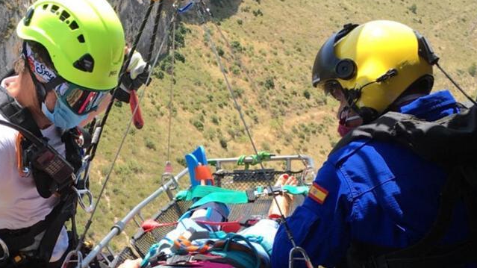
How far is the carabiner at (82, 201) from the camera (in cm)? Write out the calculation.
Edges: (83, 188), (88, 213)
True size: about 13.8 cm
Size in the image = sqrt((88 - 83)^2 + (213 - 188)^2) = 25 px
Focal length: about 580 px
Depth = focal length * true size / size in the image = 580 * 13.8 / 25 = 320.2 cm
